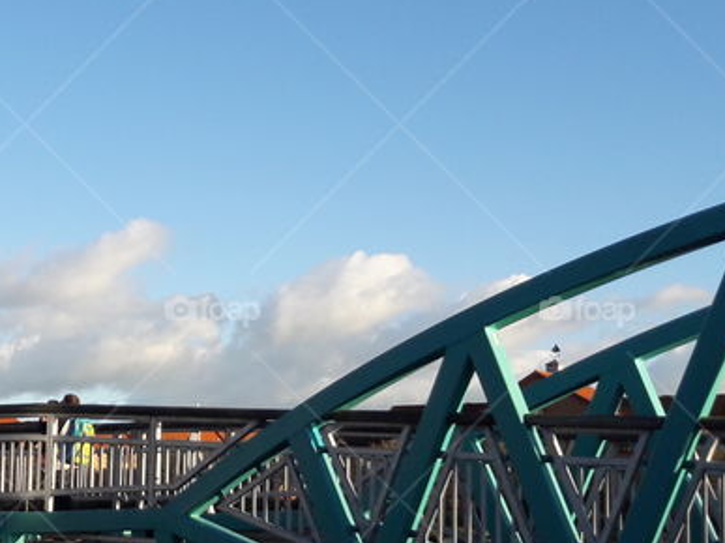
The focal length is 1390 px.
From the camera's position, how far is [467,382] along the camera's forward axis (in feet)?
50.1

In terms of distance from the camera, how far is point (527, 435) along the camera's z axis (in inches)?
581

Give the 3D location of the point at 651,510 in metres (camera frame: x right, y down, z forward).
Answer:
(2.80, 2.35, 13.83)

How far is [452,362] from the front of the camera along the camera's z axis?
15351 mm

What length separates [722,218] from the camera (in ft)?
47.1

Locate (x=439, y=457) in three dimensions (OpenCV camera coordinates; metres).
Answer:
(0.86, 2.09, 15.60)

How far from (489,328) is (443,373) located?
0.75 m

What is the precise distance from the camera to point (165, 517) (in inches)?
698

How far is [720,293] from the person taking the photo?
14.1m

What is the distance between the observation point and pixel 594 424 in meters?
14.5

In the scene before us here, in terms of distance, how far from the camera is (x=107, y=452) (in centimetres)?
1855

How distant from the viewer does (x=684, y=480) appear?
46.8ft

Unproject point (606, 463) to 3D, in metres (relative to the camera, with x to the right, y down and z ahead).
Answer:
(2.44, 1.95, 14.29)
